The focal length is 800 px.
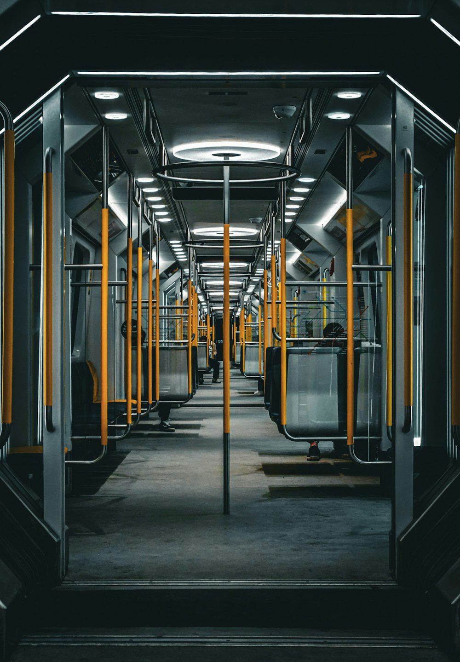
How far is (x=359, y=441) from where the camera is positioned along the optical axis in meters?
6.90

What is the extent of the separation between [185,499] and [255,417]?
6.92m

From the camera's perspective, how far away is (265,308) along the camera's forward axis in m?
7.99

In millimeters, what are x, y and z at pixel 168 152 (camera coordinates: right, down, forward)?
(-580, -1670, 7473)

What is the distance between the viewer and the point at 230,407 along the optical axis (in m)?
14.8

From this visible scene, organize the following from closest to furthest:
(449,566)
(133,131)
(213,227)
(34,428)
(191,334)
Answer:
(449,566), (34,428), (133,131), (191,334), (213,227)

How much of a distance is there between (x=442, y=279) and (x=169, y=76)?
7.35ft

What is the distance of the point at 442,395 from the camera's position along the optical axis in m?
5.01

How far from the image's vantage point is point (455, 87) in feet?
12.1

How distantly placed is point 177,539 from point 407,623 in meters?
1.52

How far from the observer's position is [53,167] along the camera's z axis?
3.72m

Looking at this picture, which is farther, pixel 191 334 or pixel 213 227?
pixel 213 227

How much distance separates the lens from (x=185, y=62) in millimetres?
3771

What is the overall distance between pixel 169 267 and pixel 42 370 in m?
11.0

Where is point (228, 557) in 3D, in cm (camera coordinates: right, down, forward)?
(-1, 117, 411)

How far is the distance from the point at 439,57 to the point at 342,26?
474 mm

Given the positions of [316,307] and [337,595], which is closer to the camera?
[337,595]

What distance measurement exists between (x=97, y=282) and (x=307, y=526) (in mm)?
2036

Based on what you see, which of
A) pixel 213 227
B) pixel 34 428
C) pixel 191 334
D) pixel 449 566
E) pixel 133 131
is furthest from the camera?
pixel 213 227

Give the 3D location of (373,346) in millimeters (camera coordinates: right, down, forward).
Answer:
(1177, 128, 6523)

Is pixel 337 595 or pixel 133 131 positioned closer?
pixel 337 595

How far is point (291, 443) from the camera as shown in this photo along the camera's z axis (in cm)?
927

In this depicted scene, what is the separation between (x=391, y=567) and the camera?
377cm
